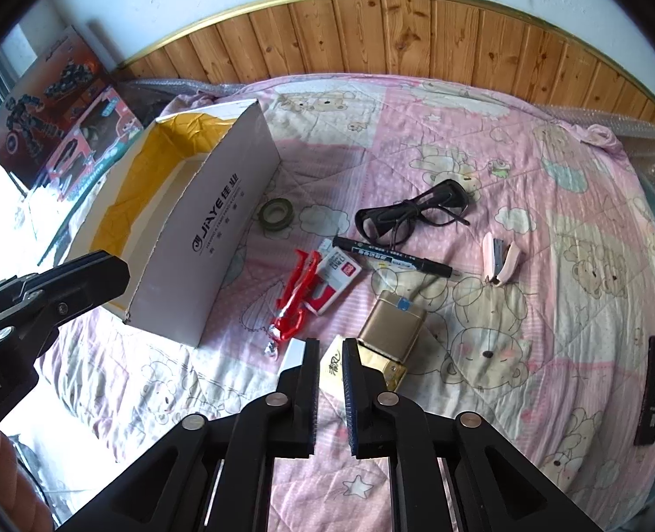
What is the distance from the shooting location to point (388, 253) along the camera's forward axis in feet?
0.94

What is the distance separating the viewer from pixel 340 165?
1.254 ft

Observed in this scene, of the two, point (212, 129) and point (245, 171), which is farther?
point (212, 129)

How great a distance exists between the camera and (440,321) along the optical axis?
26.2cm

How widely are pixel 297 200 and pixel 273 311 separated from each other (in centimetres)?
15.6

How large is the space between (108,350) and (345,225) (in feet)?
1.37

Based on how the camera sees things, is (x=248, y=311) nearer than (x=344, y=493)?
No

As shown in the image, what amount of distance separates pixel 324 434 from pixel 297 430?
20.2cm

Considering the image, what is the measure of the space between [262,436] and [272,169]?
1.267 feet

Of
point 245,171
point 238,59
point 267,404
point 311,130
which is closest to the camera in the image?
point 267,404

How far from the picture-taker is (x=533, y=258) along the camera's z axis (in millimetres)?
269

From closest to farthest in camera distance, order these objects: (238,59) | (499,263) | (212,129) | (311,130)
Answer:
(499,263) < (212,129) < (311,130) < (238,59)

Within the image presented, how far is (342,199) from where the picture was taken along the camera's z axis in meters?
0.35

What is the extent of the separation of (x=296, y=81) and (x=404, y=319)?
564 mm

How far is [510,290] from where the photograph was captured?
0.26 meters

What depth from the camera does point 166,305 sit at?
23.9cm

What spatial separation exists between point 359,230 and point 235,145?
0.596 ft

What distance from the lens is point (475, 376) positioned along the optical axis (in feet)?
0.75

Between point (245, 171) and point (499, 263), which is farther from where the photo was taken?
point (245, 171)

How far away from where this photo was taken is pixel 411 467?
4.7cm

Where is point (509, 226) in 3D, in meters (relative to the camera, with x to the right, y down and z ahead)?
(0.239, -0.055, 0.294)

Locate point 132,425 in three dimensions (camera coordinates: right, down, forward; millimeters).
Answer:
(-272, 218, 252)

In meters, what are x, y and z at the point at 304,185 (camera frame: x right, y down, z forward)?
(-0.033, -0.115, 0.372)
